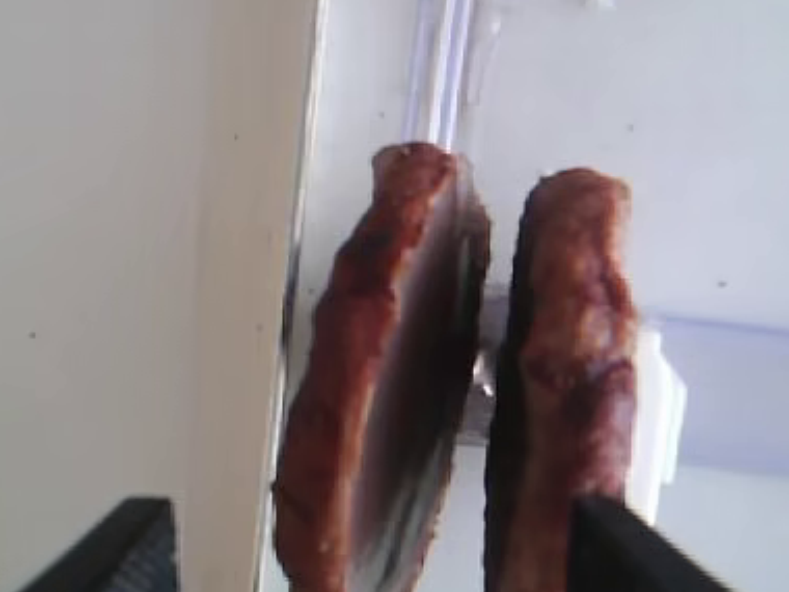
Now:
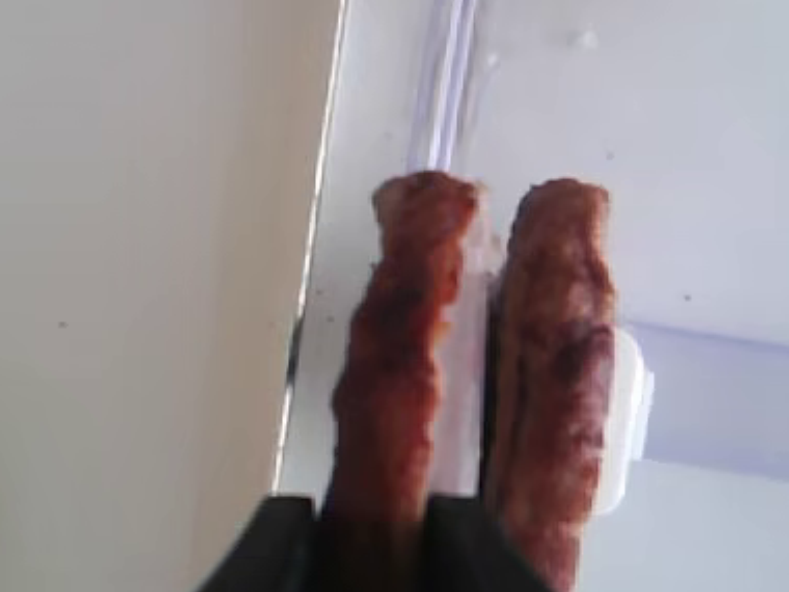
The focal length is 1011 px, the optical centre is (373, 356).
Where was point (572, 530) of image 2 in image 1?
out of view
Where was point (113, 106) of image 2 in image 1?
[74, 94]
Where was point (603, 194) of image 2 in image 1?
[621, 189]
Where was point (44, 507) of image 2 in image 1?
[23, 532]
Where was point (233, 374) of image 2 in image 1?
[220, 385]
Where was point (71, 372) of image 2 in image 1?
[44, 387]
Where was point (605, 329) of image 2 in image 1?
[626, 360]
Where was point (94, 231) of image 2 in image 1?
[60, 233]
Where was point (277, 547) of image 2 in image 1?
on the gripper
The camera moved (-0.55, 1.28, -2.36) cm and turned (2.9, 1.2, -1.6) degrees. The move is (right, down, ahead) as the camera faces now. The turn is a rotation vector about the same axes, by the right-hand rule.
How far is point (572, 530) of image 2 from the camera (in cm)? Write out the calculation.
Same point in image 1: out of view, so can't triangulate
Estimated depth ≈ 16.8 cm
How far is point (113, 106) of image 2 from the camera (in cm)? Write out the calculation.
Same point in image 1: (74, 94)
Lens distortion: small
Corrected for the turn = (74, 94) rotated by (-2.9, -1.2, 1.6) degrees = (61, 138)
Parallax in x = 61 - 113 = -52 px
Pixels from centre = 61 - 373 = -312 px
Depth = (focal length · move right - pixels from centre · move ahead) / parallax = (1011 · (-0.55) - (-312) · (-2.36)) / (-52) = (-556.05 - 736.32) / (-52) = -1292.37 / (-52) = 24.9 cm
